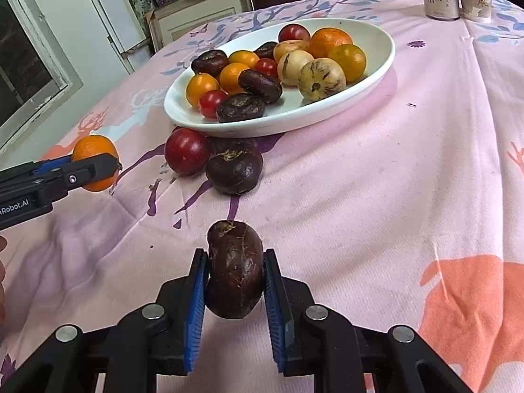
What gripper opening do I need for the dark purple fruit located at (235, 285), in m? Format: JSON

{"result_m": 0.02}

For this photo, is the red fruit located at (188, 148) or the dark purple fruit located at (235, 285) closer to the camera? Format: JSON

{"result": "dark purple fruit"}

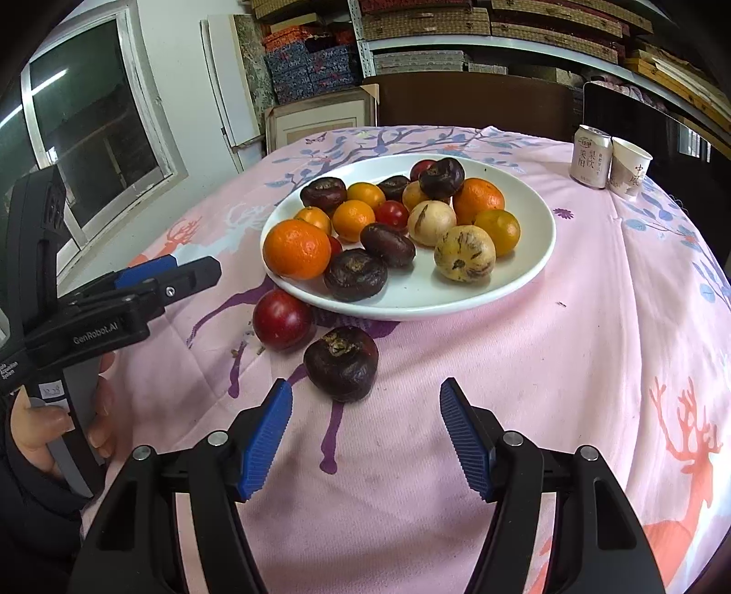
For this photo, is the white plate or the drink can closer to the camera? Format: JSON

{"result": "white plate"}

